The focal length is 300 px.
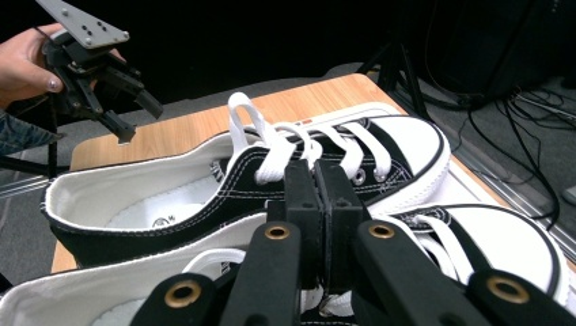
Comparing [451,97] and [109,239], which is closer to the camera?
[109,239]

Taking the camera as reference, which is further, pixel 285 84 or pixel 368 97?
pixel 285 84

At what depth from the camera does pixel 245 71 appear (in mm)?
1617

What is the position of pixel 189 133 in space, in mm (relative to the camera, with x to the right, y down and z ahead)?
(-180, -53, 544)

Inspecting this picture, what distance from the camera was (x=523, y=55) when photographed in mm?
1337

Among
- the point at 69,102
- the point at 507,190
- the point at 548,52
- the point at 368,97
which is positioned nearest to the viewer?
the point at 69,102

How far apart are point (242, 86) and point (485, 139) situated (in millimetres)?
1283

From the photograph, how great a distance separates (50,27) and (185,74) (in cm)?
121.8

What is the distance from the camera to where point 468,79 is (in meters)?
1.470

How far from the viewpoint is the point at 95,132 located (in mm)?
1559

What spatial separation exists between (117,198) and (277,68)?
1602 millimetres

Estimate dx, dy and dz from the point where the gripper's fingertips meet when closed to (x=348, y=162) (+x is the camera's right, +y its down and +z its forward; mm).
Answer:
(27, -7, 61)

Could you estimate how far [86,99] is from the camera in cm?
34.6

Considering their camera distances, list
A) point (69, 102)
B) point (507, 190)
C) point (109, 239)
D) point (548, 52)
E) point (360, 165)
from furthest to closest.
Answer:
1. point (548, 52)
2. point (507, 190)
3. point (69, 102)
4. point (360, 165)
5. point (109, 239)

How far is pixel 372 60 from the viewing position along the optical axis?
1.464 meters

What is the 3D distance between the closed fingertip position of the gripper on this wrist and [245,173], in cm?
4.4

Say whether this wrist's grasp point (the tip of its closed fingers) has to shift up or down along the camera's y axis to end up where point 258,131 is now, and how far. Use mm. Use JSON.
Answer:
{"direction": "up", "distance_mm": 23}

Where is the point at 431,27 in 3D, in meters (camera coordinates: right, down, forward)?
(0.730, -0.685, 1.489)

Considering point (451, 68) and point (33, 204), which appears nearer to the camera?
point (33, 204)

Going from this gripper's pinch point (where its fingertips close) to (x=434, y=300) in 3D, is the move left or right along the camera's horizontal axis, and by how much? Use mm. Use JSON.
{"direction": "right", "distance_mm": 16}

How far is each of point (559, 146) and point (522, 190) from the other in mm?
390

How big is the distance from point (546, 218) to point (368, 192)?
1.344 metres

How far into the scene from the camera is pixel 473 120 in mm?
1529

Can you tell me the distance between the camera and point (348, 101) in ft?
1.946

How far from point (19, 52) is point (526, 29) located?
160.9 cm

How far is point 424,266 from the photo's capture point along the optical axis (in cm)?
5.8

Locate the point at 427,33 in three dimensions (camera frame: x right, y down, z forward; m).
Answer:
(0.716, -0.663, 1.503)
